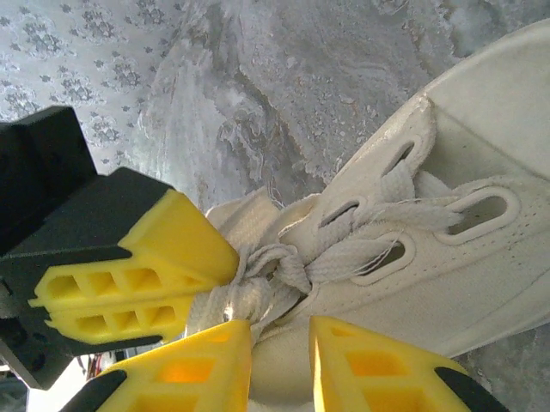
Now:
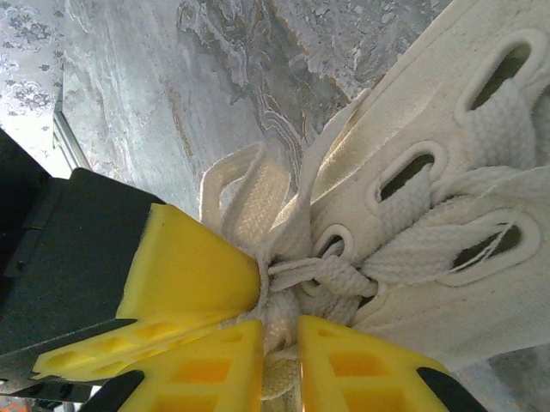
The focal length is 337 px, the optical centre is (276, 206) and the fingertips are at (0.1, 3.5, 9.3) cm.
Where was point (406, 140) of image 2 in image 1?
[345, 196]
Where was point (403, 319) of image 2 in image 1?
[328, 310]
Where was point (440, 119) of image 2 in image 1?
[367, 183]
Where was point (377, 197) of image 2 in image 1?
[321, 228]
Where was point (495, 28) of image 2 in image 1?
[400, 136]
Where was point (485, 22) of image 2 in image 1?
[396, 133]
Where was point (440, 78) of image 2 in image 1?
[372, 163]
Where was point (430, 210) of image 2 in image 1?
[350, 233]
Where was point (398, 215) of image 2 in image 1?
[329, 235]
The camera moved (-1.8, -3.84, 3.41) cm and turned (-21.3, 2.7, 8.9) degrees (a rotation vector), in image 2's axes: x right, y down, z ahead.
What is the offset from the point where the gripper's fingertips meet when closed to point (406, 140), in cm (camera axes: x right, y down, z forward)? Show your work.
Match in image 1: (345, 196)
Lens distortion: small
Corrected for the turn = (345, 196) rotated by (21.3, -2.7, -8.9) degrees = (321, 53)
Disparity in y = 53 - 140 = -87 px
Pixels from centre = 53 - 206 = -153 px
Depth = (focal length · move down - pixels from centre · move ahead) / disparity = (337 · (-3.84) - (-153) · 3.41) / (-87) = (-1294.08 - (-521.73)) / (-87) = -772.35 / (-87) = 8.9 cm
Right of the camera = (x - centre x) · depth / focal length = (406 - 276) · 8.9 / 337 = 3.4 cm
Down from the camera = (y - centre y) · depth / focal length = (140 - 206) · 8.9 / 337 = -1.7 cm
From the fingertips = (right, down, depth) - fingertips = (3.4, -1.7, 8.9) - (0.1, 3.5, 9.3) = (3.3, -5.2, -0.4) cm
Between the fingers? no
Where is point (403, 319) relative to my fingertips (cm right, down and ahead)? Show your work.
Match in image 1: (328, 310)
Lens distortion: small
Corrected for the turn = (328, 310) rotated by (21.3, -2.7, -8.9) degrees = (315, 174)
Disparity in y = 174 - 319 = -145 px
Pixels from centre = 174 - 206 = -32 px
Depth = (focal length · move down - pixels from centre · move ahead) / disparity = (337 · (-3.84) - (-32) · 3.41) / (-145) = (-1294.08 - (-109.12)) / (-145) = -1184.96 / (-145) = 8.2 cm
Right of the camera = (x - centre x) · depth / focal length = (403 - 276) · 8.2 / 337 = 3.1 cm
Down from the camera = (y - centre y) · depth / focal length = (319 - 206) · 8.2 / 337 = 2.7 cm
From the fingertips = (right, down, depth) - fingertips = (3.1, 2.7, 8.2) - (0.1, 3.5, 9.3) = (3.0, -0.8, -1.1) cm
Between the fingers? maybe
